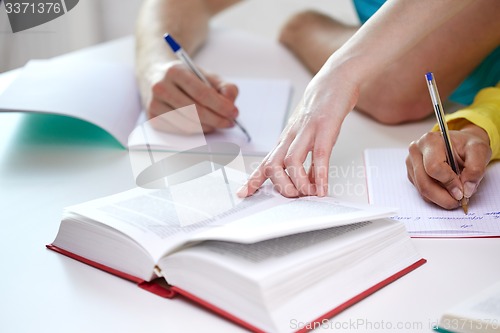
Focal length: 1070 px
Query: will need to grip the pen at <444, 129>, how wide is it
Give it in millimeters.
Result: about 7 mm
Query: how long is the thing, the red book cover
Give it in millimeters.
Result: about 315 mm
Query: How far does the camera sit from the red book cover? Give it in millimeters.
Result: about 891 mm
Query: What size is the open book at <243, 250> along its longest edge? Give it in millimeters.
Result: about 305 mm
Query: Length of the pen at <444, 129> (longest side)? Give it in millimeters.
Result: about 138 mm
